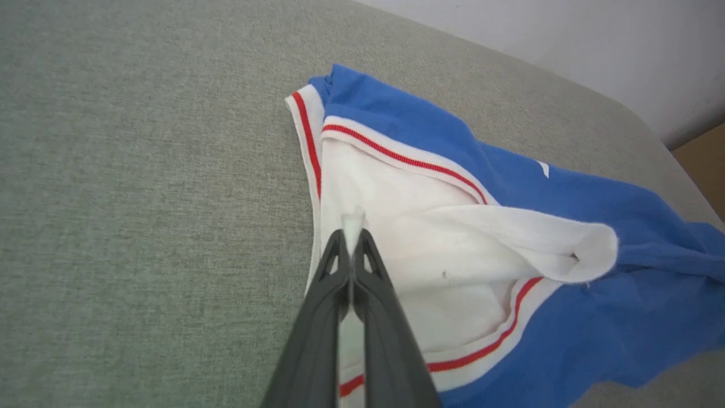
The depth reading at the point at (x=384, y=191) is 154mm.
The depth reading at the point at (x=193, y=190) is 133mm.
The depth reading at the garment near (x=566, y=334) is 164mm.
